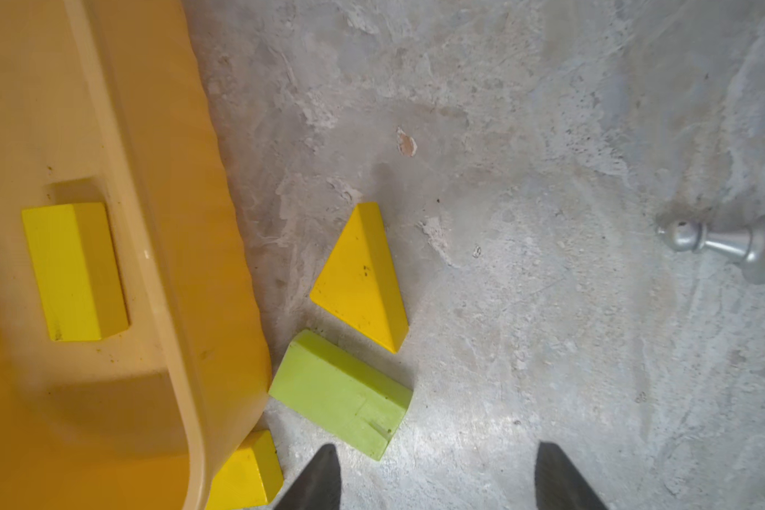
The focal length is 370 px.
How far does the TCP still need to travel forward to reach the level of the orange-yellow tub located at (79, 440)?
7.1 cm
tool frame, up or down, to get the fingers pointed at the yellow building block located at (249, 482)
Down
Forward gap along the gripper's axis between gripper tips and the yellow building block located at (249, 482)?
5.2 cm
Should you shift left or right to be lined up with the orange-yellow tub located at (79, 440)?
Left
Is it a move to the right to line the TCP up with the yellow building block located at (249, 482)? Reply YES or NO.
NO
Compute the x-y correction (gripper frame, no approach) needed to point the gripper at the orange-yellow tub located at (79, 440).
19.4 cm to the left / 8.8 cm down
